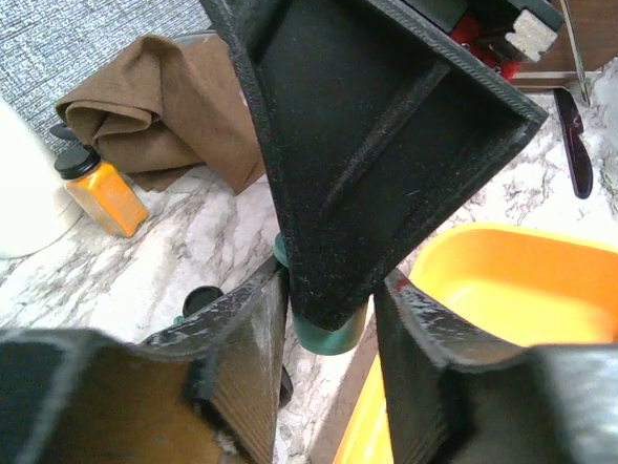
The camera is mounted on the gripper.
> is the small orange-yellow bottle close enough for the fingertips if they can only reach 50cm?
yes
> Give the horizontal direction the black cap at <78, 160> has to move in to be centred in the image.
right
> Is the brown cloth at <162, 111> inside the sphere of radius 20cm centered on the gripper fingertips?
no
